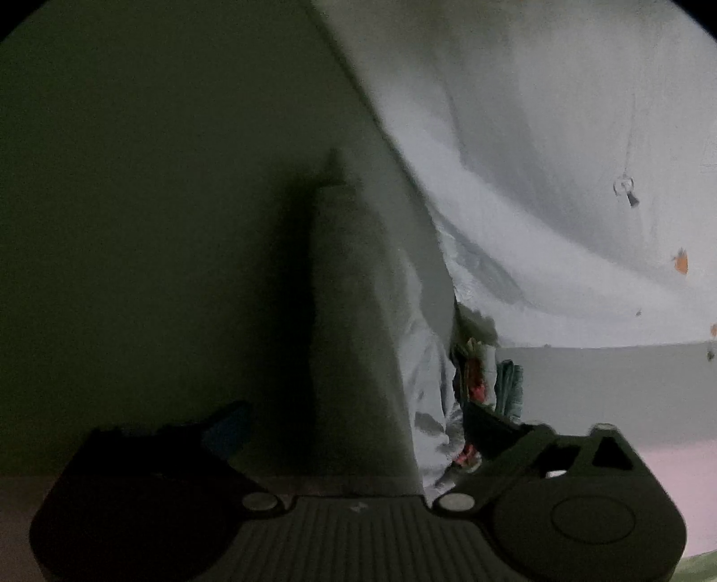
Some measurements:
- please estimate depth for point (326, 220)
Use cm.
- 18.1 cm
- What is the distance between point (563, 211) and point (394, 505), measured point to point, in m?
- 0.441 m
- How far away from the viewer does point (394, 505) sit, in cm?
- 5.9 cm
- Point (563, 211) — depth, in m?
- 0.371 m
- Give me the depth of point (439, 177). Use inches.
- 15.0 in
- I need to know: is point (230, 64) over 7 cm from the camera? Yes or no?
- yes
